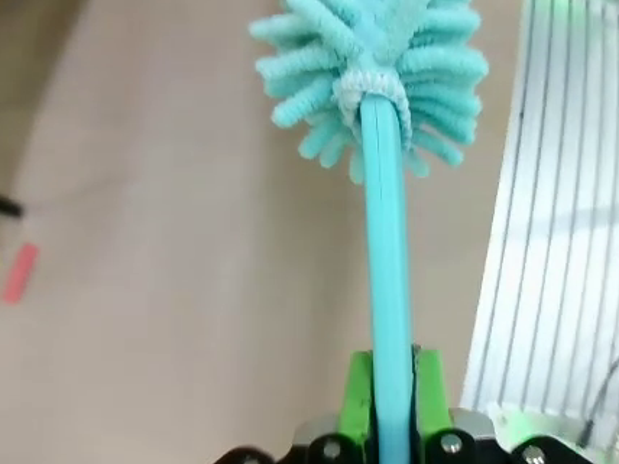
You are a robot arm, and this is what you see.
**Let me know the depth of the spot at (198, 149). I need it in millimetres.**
420 mm

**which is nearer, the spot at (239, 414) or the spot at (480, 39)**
the spot at (239, 414)

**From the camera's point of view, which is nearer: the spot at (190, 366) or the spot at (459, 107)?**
the spot at (459, 107)

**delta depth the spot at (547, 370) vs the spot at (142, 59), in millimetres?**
125 mm

